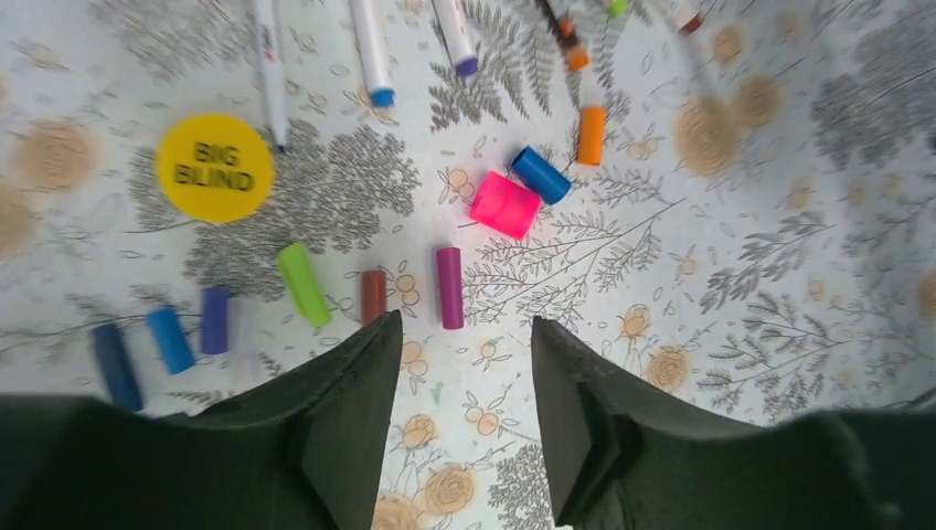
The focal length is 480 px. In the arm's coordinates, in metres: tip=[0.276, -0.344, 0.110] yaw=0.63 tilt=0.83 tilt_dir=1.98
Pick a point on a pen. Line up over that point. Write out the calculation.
Pen: at (267, 38)
Where the gripper would land: (419, 292)
Error right in the picture ~ -0.071 m
Error up in the picture ~ 0.120 m
Picture right, in the arm's axes = (cos(yaw), sin(yaw)) = (cos(0.63), sin(0.63)) = (0.808, 0.589)
Picture up, in the arm's axes = (-sin(yaw), cos(yaw)) = (-0.589, 0.808)
Move = error right * picture right + error up * picture up = -0.071 * (0.808, 0.589) + 0.120 * (-0.589, 0.808) = (-0.128, 0.055) m
New position = tip + move = (0.276, -0.344) + (-0.128, 0.055) = (0.148, -0.289) m
Distance to move = sqrt((-0.128)**2 + 0.055**2) = 0.139 m
Lined up to begin with (within 0.02 m)? 0.139 >= 0.02, so no
